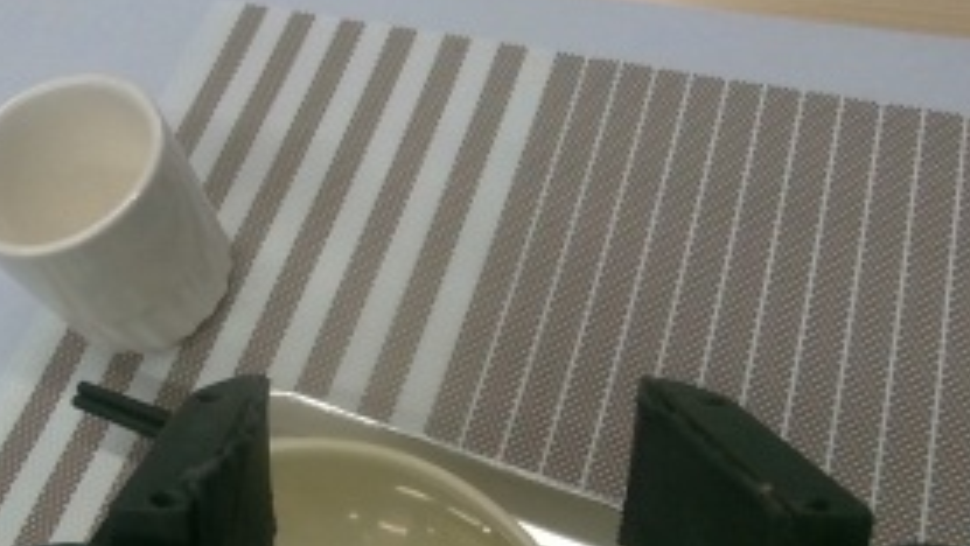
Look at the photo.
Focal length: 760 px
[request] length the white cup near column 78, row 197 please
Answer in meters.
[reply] 0.09
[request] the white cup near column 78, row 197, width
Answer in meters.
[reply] 0.06
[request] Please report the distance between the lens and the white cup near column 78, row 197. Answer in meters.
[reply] 0.25
